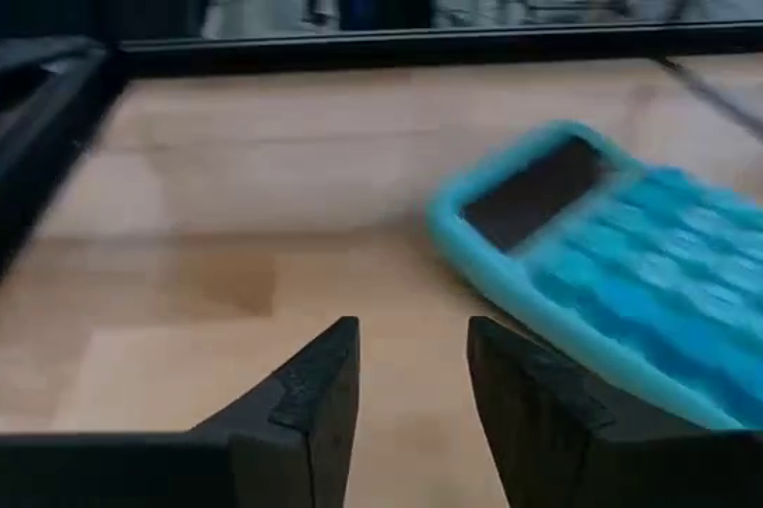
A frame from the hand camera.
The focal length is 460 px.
Based on this wrist cam shot, is the calculator at (640, 282) left of where the TCP is now? Format: JSON
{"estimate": false}

How much distance separates the camera from the calculator at (640, 282) (centimeters)? Format: JSON
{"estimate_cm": 15.7}

